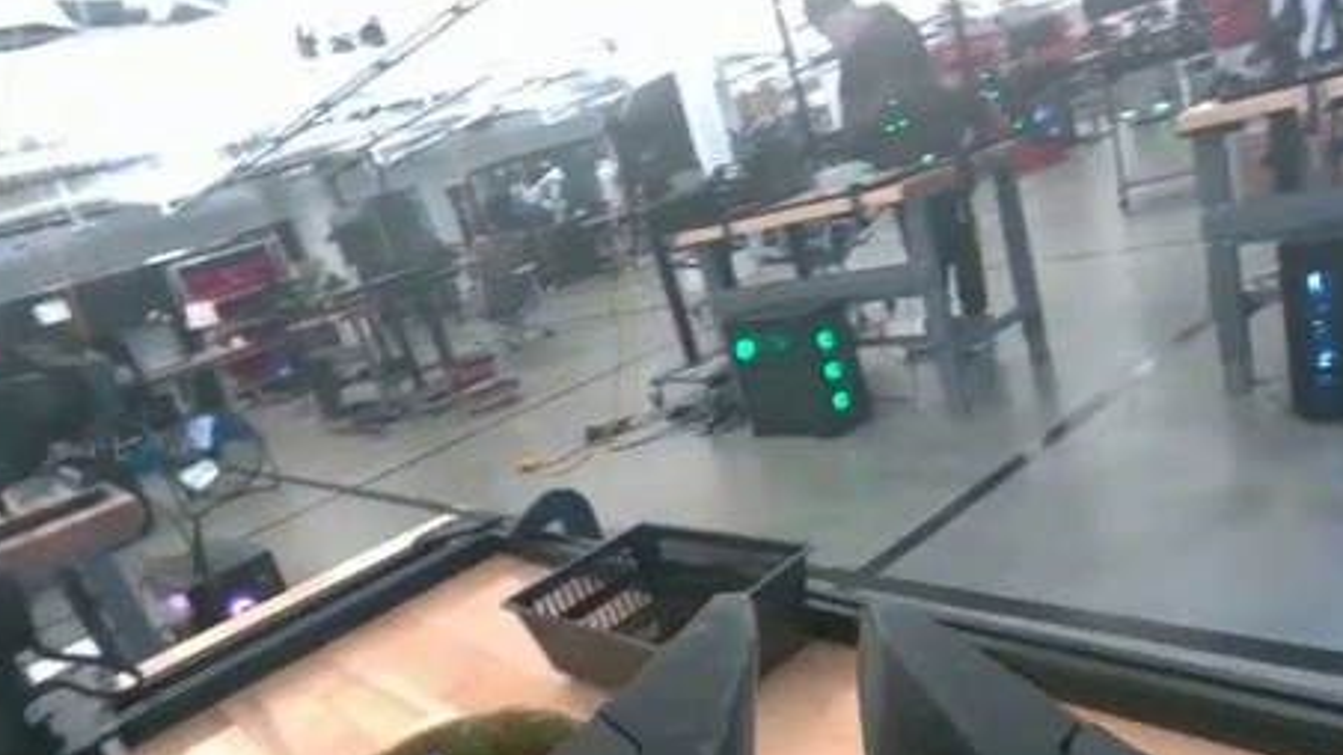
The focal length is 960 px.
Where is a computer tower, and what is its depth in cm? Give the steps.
Location: (788, 346)
Edge pixels: (786, 311), (811, 436)
Apparent size = √((811 - 786)² + (436 - 311)²) = 127 px
Actual size ≈ 51.7 cm
Distance from the camera = focal length · actual size / apparent size = 960 · 51.7 / 127 = 390.8 cm
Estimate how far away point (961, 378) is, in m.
3.836
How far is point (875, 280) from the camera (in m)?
3.764
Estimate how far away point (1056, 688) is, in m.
0.411
